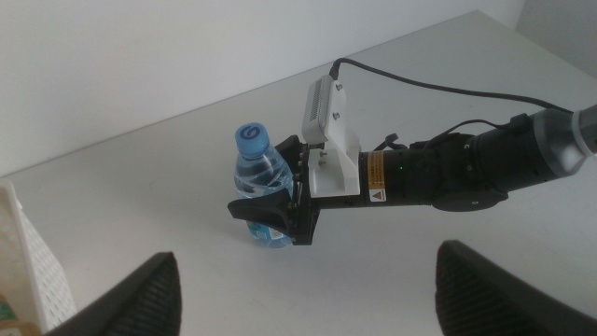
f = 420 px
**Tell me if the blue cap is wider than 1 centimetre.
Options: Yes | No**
Yes

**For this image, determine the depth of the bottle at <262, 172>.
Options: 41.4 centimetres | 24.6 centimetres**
41.4 centimetres

